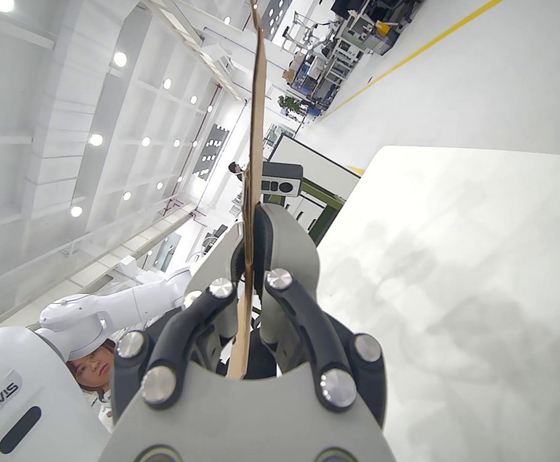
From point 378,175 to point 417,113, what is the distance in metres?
1.73

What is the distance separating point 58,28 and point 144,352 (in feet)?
14.24

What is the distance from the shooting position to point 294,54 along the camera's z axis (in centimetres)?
529.0

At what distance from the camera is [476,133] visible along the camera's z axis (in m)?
1.20

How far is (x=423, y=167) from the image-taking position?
42.0 centimetres

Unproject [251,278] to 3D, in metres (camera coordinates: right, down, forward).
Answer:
(-0.014, 0.022, 0.114)

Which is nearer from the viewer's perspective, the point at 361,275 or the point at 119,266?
the point at 361,275

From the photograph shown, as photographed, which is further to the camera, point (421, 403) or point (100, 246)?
point (100, 246)

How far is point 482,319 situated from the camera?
0.23m

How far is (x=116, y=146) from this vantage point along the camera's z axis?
13.807 feet

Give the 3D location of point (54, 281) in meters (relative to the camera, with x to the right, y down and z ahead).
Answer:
(-4.589, 1.056, 4.320)

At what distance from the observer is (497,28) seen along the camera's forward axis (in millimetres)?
1318

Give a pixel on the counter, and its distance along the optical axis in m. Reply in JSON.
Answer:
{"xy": [444, 267], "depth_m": 0.296}

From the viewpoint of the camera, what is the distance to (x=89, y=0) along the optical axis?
2356 millimetres

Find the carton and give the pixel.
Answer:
(258, 117)

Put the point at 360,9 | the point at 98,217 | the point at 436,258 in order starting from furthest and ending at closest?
the point at 98,217 > the point at 360,9 > the point at 436,258

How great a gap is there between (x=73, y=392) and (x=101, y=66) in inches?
176.71

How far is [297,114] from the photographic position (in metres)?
5.97

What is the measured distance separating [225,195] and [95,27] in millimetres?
4193
